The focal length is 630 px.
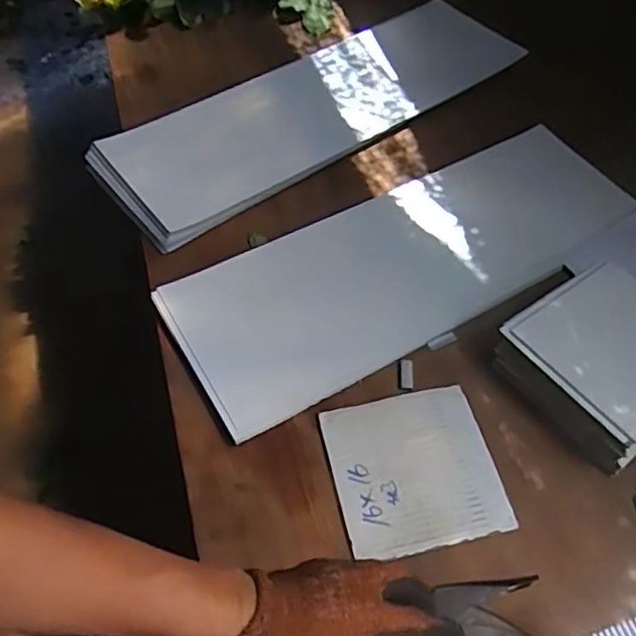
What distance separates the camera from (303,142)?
0.882 metres

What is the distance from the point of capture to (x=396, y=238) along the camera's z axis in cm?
78.7

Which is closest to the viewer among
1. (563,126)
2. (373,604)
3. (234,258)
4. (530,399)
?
(373,604)

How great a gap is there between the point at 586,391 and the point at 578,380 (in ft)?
0.044

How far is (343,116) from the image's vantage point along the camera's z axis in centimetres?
91.7

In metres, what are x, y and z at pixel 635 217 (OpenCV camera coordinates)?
(0.400, -0.126, 0.790)

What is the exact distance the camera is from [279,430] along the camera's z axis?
641mm

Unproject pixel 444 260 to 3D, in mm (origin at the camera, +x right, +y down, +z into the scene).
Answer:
(153, -70, 762)

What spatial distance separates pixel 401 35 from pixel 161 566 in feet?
3.044

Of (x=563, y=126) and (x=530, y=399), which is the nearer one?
(x=530, y=399)

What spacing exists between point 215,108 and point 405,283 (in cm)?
40.5

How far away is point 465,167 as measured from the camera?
871mm

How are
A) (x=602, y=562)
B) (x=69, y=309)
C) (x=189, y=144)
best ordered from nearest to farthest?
1. (x=602, y=562)
2. (x=189, y=144)
3. (x=69, y=309)

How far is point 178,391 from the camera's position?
665 mm

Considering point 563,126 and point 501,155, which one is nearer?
point 501,155

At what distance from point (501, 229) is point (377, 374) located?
0.270 m

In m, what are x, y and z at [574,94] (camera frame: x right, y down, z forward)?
(0.425, -0.369, 1.037)

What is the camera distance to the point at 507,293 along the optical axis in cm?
73.7

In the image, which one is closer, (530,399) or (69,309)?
(530,399)

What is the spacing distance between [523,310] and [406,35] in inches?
23.85

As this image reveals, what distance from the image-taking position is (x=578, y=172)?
84.0cm

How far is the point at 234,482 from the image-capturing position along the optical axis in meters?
0.607

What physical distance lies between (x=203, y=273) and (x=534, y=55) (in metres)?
0.660
